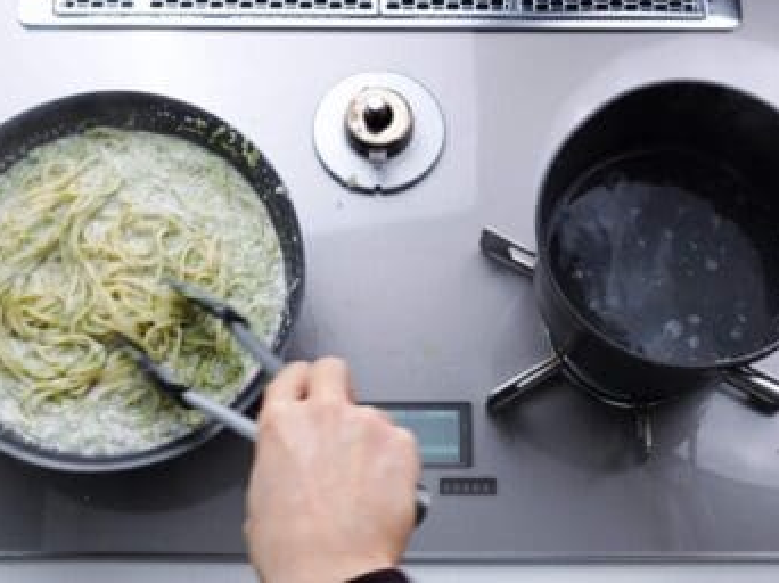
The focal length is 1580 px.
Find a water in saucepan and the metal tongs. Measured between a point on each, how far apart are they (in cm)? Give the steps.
Water in saucepan: pixel (673, 258), depth ≈ 97.4 cm
Metal tongs: pixel (208, 401), depth ≈ 92.6 cm
Difference in the image plane ≈ 29.4 cm
Depth difference = 97.4 - 92.6 = 4.8 cm
Straight-line distance = √(difference in the image plane² + depth difference²) = √(29.4² + 4.8²) = 29.8 cm
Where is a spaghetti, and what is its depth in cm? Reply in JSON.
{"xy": [103, 283], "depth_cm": 99.5}
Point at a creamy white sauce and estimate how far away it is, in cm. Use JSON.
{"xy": [146, 190], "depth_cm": 101.8}
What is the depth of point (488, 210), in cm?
106.0
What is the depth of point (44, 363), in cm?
97.7
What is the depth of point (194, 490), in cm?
100.9
